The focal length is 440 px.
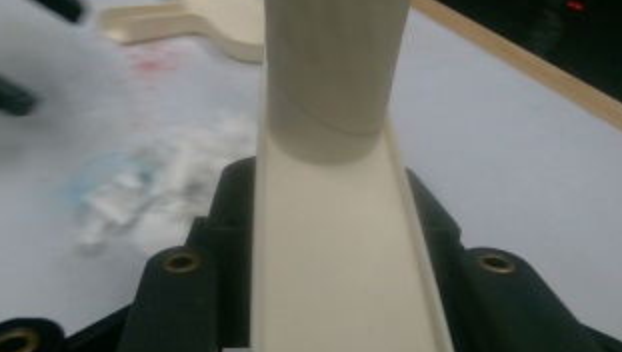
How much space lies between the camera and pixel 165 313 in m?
0.06

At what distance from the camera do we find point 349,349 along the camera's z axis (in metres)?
0.07

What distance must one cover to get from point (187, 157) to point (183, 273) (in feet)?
0.71

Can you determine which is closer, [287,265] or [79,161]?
[287,265]

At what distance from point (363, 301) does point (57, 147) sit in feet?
0.85

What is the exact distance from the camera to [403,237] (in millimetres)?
80

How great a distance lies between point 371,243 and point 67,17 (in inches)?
11.94

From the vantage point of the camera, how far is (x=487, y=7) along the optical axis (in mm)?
1536

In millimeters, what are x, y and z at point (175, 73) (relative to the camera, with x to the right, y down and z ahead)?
(-110, -83, 343)

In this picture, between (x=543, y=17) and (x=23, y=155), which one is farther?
(x=543, y=17)

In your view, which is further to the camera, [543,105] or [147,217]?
[543,105]

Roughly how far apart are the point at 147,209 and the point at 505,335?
0.22 metres

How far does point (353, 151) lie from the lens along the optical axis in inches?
3.62

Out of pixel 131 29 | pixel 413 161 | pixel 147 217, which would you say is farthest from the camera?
pixel 131 29

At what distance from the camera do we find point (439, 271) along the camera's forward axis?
3.15 inches

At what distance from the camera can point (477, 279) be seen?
0.07 m

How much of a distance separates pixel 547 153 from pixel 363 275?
32.2 centimetres

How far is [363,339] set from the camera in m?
0.07

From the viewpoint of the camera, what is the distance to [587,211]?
0.30 m

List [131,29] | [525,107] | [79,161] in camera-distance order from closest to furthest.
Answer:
[79,161]
[131,29]
[525,107]

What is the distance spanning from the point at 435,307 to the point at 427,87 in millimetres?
346

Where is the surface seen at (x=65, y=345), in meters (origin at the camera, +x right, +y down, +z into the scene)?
(-0.035, 0.024, 0.058)

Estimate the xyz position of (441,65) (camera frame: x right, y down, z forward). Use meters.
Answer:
(0.123, -0.106, 0.425)
